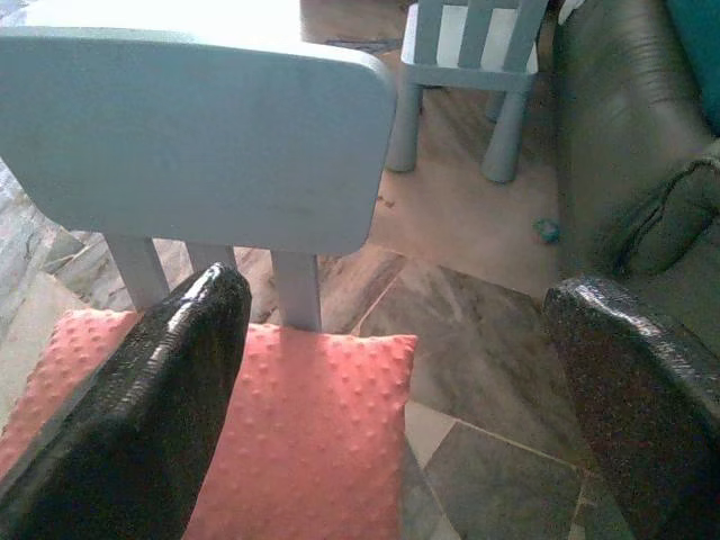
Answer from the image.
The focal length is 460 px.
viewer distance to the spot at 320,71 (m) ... 0.336
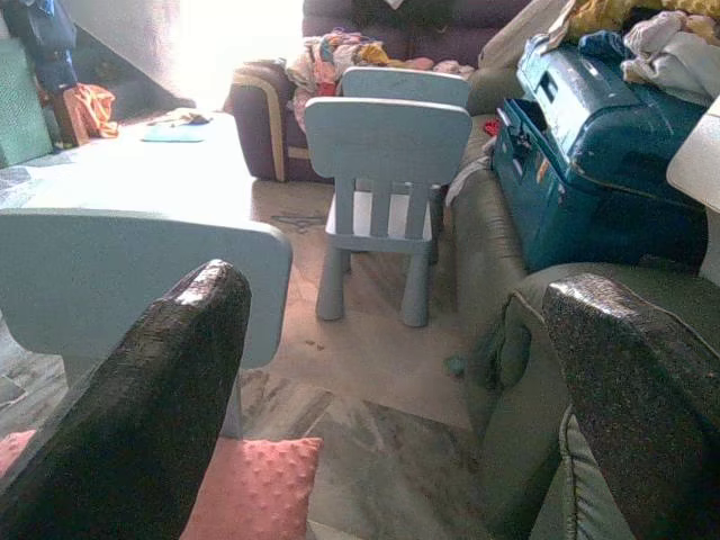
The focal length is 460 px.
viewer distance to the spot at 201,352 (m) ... 0.073
